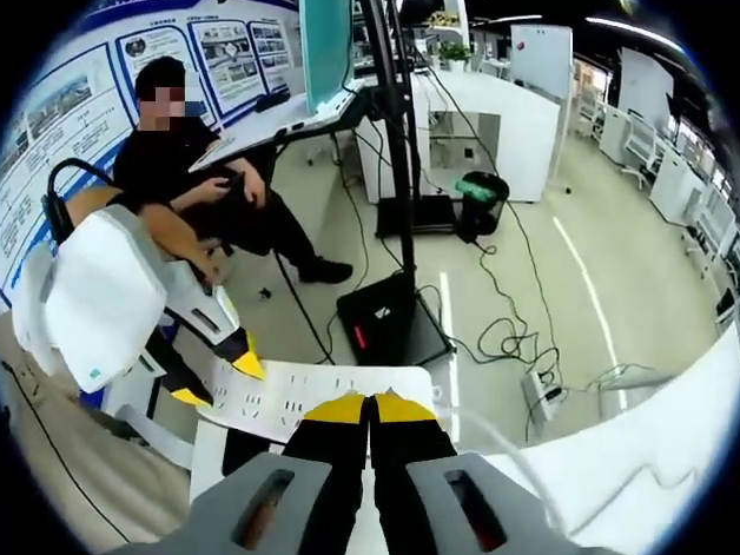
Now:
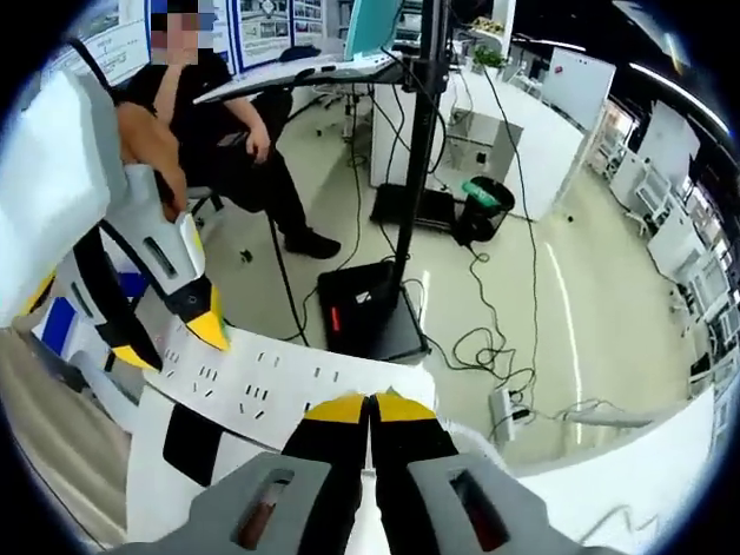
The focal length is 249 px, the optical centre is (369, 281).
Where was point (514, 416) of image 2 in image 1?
[547, 396]
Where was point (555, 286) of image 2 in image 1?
[566, 262]
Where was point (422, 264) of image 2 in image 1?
[434, 269]
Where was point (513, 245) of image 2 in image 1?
[517, 231]
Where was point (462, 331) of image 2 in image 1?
[483, 325]
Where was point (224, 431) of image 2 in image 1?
[271, 443]
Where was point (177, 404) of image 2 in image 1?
[229, 429]
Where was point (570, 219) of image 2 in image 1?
[568, 191]
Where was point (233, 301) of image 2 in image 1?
[261, 337]
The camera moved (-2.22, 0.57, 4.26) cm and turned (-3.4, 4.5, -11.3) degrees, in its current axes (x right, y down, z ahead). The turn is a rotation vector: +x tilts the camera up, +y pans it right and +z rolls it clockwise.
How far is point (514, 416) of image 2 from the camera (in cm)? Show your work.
In image 1: (547, 396)
Lens distortion: too large to triangulate
Estimated depth ≈ 68.5 cm
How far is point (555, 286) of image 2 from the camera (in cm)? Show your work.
In image 1: (566, 262)
Lens distortion: too large to triangulate
Estimated depth ≈ 111.3 cm
